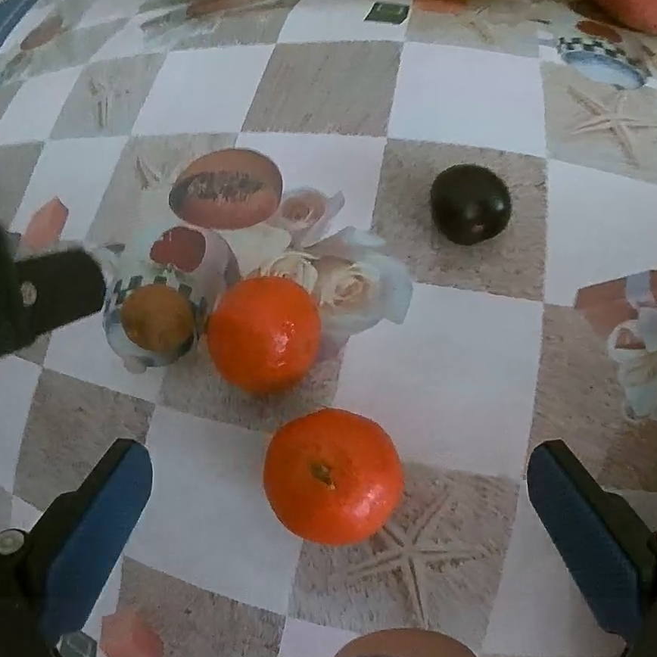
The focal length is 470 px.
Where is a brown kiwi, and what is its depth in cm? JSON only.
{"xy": [157, 323], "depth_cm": 15.2}
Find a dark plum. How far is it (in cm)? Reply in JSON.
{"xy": [469, 206], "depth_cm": 14.7}
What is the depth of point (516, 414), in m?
0.143
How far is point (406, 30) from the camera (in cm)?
20.2
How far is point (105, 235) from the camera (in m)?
0.195
